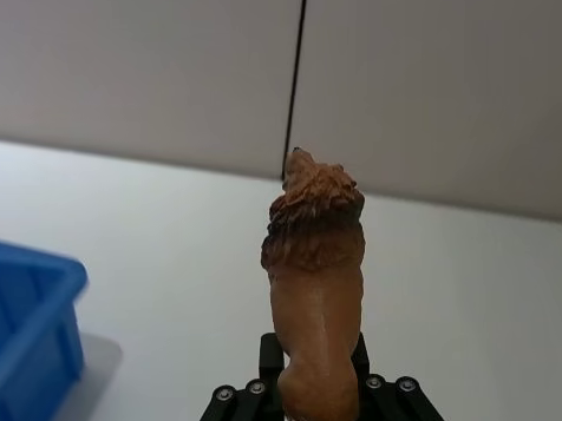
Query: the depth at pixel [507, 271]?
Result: about 40.2 cm
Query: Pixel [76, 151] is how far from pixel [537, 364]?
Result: about 47.1 cm
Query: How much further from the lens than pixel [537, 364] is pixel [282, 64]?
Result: about 11.4 cm
